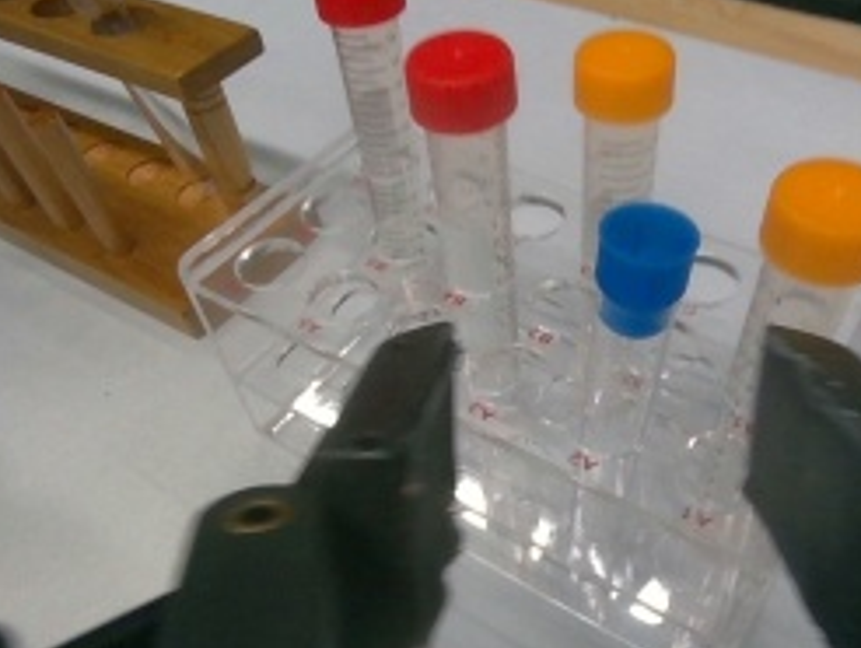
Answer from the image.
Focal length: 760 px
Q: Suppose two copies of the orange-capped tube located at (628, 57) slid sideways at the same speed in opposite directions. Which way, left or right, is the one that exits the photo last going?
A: left
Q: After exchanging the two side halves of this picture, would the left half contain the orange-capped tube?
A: yes
